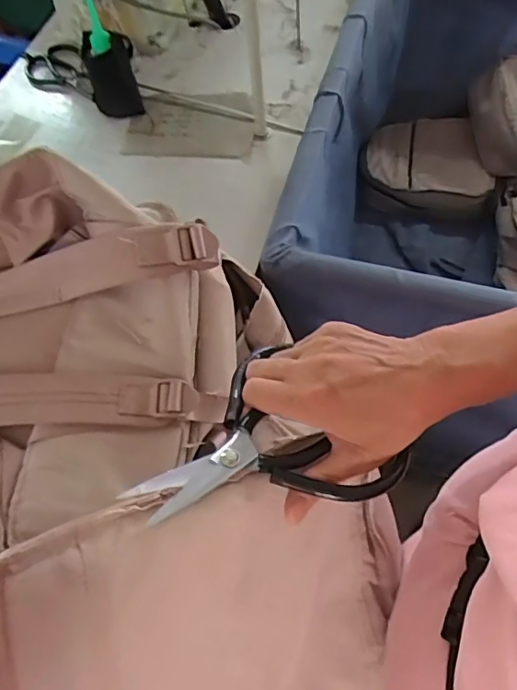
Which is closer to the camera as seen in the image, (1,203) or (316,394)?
(316,394)

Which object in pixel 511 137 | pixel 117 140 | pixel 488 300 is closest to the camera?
pixel 488 300

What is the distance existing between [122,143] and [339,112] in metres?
0.337

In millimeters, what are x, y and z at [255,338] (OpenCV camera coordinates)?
(-3, -7, 569)

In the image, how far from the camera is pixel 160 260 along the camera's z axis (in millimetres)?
459

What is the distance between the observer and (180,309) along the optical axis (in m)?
0.500

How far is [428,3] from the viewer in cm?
138.8

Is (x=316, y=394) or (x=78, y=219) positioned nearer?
(x=316, y=394)

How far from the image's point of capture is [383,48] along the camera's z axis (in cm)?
112.3

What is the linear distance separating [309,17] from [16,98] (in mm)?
508

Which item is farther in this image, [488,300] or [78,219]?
[488,300]

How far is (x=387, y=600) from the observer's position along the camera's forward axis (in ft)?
1.384

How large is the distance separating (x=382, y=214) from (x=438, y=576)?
1334 millimetres

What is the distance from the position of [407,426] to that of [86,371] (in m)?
0.285

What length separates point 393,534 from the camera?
1.647 feet

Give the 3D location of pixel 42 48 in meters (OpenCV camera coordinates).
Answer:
(-0.392, -0.539, 1.003)

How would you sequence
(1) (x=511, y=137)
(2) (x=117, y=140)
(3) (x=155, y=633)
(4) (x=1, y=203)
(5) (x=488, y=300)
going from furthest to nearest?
(1) (x=511, y=137), (2) (x=117, y=140), (5) (x=488, y=300), (4) (x=1, y=203), (3) (x=155, y=633)

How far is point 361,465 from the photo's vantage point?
0.343 m

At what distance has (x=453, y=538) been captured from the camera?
354 mm

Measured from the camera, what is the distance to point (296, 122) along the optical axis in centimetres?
83.0

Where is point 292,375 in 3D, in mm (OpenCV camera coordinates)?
(22, 20, 350)

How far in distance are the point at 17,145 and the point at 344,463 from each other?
812 mm

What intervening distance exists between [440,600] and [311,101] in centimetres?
74.5
